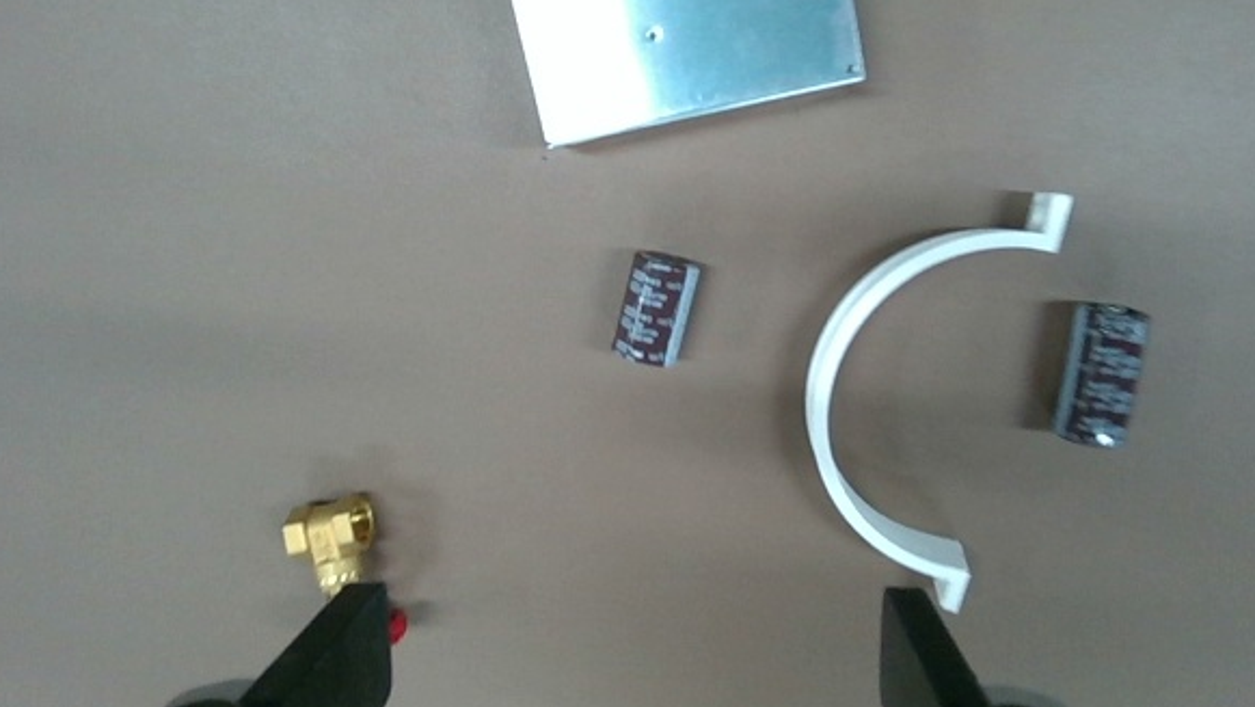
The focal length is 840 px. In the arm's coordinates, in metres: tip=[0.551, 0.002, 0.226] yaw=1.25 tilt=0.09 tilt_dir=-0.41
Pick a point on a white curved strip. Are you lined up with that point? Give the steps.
White curved strip: pixel (936, 556)
Going straight down, the gripper lands at: (668, 369)
Gap right in the picture: about 0.126 m
Gap up in the picture: about -0.096 m
Picture right, in the arm's axes = (cos(yaw), sin(yaw)) = (cos(1.25), sin(1.25)) = (0.315, 0.949)
Picture up, in the arm's axes = (-sin(yaw), cos(yaw)) = (-0.949, 0.315)
Move = gap right * picture right + gap up * picture up = 0.126 * (0.315, 0.949) + (-0.096) * (-0.949, 0.315) = (0.131, 0.089) m
Target = tip + move = (0.551, 0.002) + (0.131, 0.089) = (0.682, 0.091) m
Distance to move = sqrt(0.131^2 + 0.089^2) = 0.158 m
Lined up (within 0.02 m)? 0.158 >= 0.02, so no
